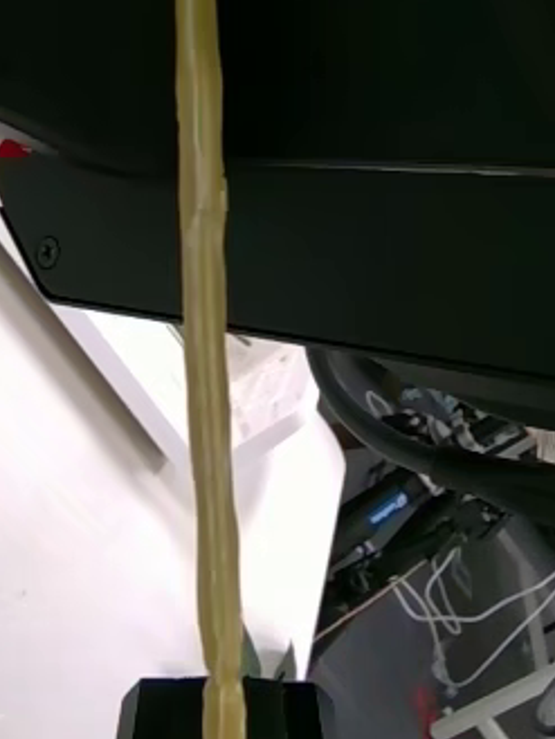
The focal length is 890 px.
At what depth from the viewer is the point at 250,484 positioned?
80.8 centimetres

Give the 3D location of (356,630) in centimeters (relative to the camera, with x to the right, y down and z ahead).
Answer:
(23.2, 77.3, 276.2)

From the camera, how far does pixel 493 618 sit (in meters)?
3.699

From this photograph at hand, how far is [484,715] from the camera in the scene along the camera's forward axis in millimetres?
2683

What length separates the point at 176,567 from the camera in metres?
0.632

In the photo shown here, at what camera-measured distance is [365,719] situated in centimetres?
246.2

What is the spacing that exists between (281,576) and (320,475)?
0.733ft

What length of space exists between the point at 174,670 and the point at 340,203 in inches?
20.37

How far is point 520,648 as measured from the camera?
3644 millimetres

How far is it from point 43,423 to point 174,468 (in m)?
0.144

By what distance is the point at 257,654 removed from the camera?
2.160ft

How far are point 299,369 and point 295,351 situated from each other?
6.5 cm

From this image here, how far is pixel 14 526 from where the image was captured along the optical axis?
1.669 ft

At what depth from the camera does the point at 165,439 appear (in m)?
0.656

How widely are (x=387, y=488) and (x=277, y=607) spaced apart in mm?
561

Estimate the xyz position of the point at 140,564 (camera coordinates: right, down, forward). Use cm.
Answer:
(-9.1, 12.8, 59.7)

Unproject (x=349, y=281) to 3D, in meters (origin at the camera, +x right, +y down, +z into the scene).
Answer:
(0.008, -0.010, 0.101)
